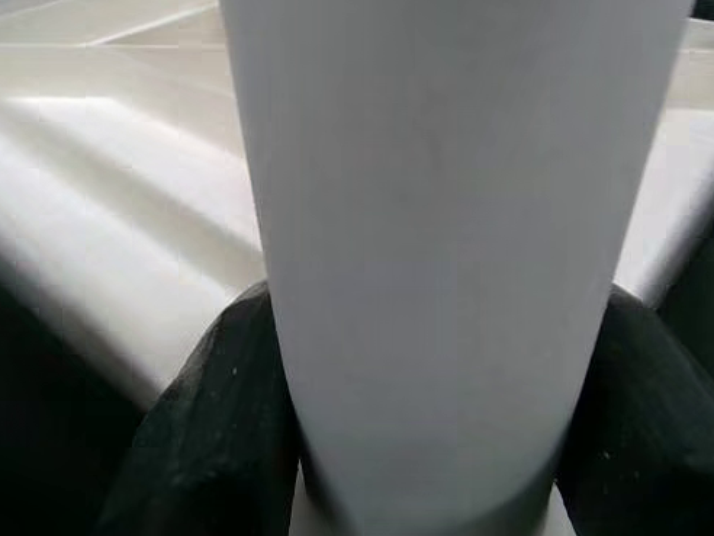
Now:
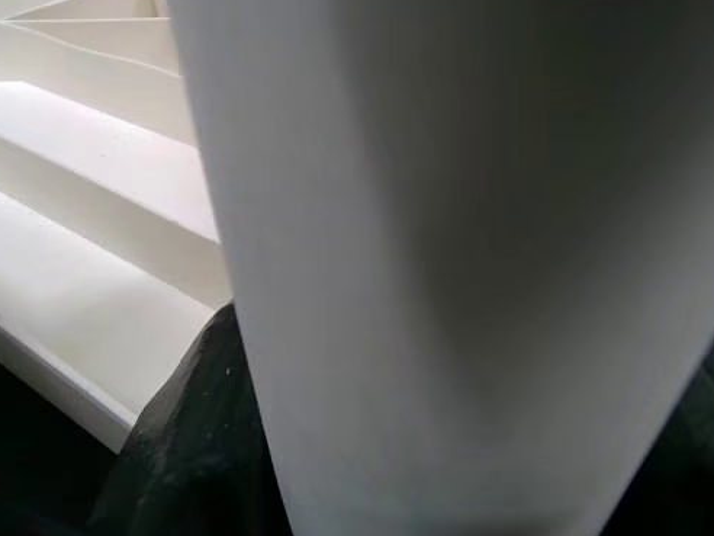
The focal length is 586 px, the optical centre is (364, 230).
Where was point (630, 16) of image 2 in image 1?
out of view
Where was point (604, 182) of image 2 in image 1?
out of view
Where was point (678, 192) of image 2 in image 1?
out of view
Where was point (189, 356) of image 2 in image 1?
on the gripper
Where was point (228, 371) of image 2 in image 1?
on the gripper
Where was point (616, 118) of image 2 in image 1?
out of view
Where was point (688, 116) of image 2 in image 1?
out of view
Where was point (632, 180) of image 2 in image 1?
out of view
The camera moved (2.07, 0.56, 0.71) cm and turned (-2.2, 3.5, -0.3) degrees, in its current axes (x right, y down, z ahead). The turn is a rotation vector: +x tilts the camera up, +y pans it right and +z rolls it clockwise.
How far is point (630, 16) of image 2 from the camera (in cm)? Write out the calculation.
Same point in image 1: out of view, so can't triangulate
Depth by eye ~ 4.7 cm
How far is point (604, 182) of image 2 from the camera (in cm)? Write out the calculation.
Same point in image 1: out of view, so can't triangulate
Depth by eye ~ 5.2 cm
